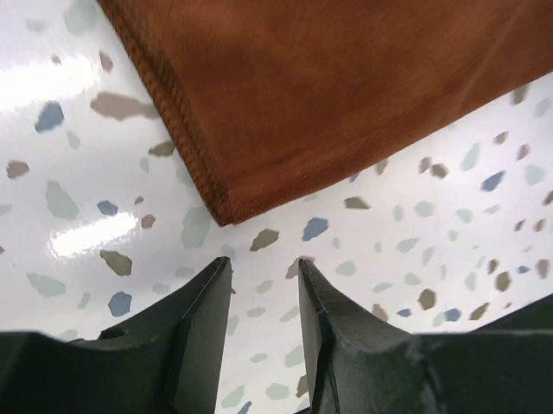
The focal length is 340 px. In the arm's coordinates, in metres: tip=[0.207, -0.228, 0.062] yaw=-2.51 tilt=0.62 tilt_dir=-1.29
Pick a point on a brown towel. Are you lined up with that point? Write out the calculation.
Brown towel: pixel (281, 97)
Going straight down, the gripper lands at: (245, 229)
Offset right in the picture ≈ 0.017 m
Offset up in the picture ≈ 0.072 m
Picture right, in the arm's axes = (cos(yaw), sin(yaw)) = (cos(-2.51), sin(-2.51)) = (-0.807, -0.590)
Picture up, in the arm's axes = (-sin(yaw), cos(yaw)) = (0.590, -0.807)
Move = offset right × picture right + offset up × picture up = 0.017 × (-0.807, -0.590) + 0.072 × (0.590, -0.807) = (0.029, -0.068) m
Goal = tip + move = (0.207, -0.228) + (0.029, -0.068) = (0.236, -0.296) m
Length of the move = √(0.029² + (-0.068)²) = 0.074 m
Lined up (within 0.02 m)? 0.074 ≥ 0.02, so no
